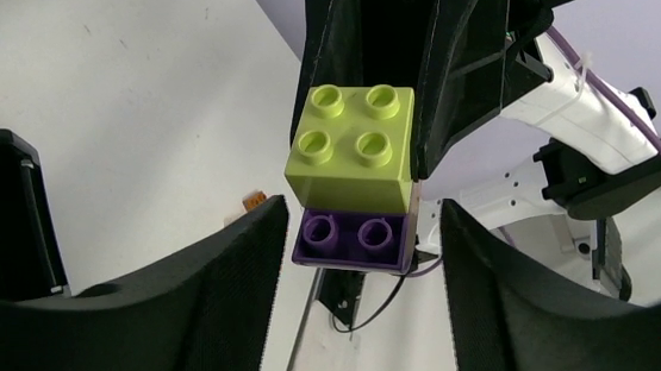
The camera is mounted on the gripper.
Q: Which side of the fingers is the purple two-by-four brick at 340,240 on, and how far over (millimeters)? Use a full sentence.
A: Lining my fingers up with the purple two-by-four brick at 340,240 takes a sideways move of 5 millimetres to the left.
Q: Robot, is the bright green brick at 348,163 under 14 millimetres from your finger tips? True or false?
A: False.
